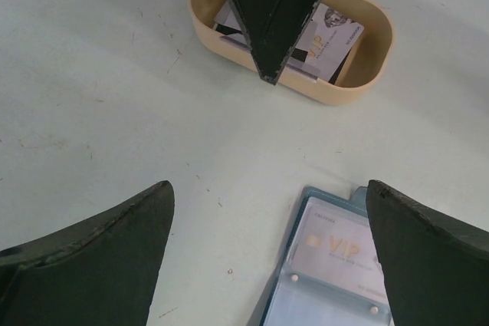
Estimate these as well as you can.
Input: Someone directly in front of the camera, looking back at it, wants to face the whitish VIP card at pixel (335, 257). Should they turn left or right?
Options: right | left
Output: left
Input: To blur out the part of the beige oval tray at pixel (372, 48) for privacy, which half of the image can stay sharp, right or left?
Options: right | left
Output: left
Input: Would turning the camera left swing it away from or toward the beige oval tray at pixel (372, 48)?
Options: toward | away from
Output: away from
